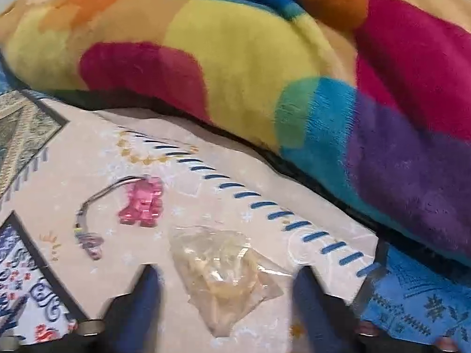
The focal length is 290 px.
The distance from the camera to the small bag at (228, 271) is thirteen centimetres.
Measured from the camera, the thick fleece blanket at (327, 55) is fifteen centimetres away.
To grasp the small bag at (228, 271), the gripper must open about five centimetres.
